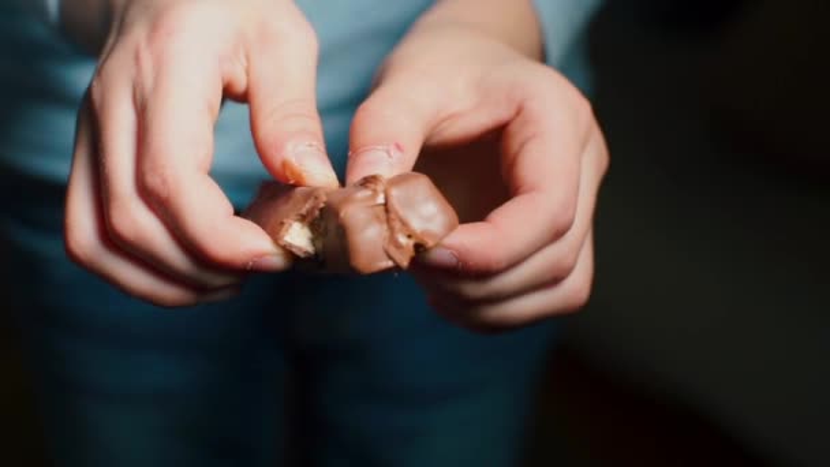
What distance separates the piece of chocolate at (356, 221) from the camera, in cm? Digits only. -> 44.8
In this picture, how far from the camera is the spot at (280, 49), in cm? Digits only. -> 47.5
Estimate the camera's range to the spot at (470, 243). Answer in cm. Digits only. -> 45.3
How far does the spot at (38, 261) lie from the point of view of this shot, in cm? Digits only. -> 56.3
